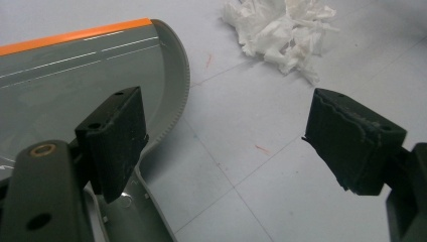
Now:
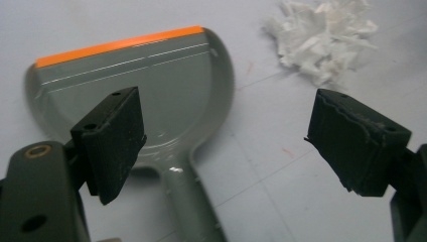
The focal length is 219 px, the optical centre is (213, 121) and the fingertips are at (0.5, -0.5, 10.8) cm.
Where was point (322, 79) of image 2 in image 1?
[289, 65]
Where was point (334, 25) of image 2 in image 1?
[294, 9]
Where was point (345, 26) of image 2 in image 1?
[305, 10]
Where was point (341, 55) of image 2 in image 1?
[305, 39]
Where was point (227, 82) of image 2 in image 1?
[182, 75]
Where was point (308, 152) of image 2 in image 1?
[285, 147]
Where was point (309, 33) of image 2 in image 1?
[269, 18]
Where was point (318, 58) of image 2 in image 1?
[282, 46]
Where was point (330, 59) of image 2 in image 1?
[295, 45]
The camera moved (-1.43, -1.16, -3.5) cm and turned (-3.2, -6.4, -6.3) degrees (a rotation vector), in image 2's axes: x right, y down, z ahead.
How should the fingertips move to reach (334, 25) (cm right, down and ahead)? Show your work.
Match in image 1: (294, 9)
Lens distortion: small
Corrected for the turn = (294, 9) rotated by (3.2, 6.4, 6.3) degrees = (340, -2)
Shift in y = -2 - 25 = -27 px
Pixels from centre = -2 - 121 = -123 px
Depth = (focal length · move down - pixels from centre · move ahead) / shift = (219 · (-1.16) - (-123) · (-3.5)) / (-27) = (-254.04 - 430.5) / (-27) = -684.54 / (-27) = 25.4 cm
Right of the camera = (x - centre x) · depth / focal length = (334 - 213) · 25.4 / 219 = 14.0 cm
Down from the camera = (y - centre y) · depth / focal length = (25 - 121) · 25.4 / 219 = -11.1 cm
Offset = (right, down, depth) - fingertips = (14.0, -11.1, 25.4) - (0.5, -0.5, 10.8) = (13.5, -10.6, 14.6) cm
Between the fingers? no
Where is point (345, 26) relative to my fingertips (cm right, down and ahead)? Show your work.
Match in image 1: (305, 10)
Lens distortion: small
Corrected for the turn = (305, 10) rotated by (3.2, 6.4, 6.3) degrees = (352, 0)
Shift in y = 0 - 26 = -26 px
Pixels from centre = 0 - 121 = -121 px
Depth = (focal length · move down - pixels from centre · move ahead) / shift = (219 · (-1.16) - (-121) · (-3.5)) / (-26) = (-254.04 - 423.5) / (-26) = -677.54 / (-26) = 26.1 cm
Right of the camera ≈ 15.9 cm
Down from the camera ≈ -11.4 cm
Offset = (right, down, depth) - fingertips = (15.9, -11.4, 26.1) - (0.5, -0.5, 10.8) = (15.4, -10.9, 15.3) cm
Between the fingers? no
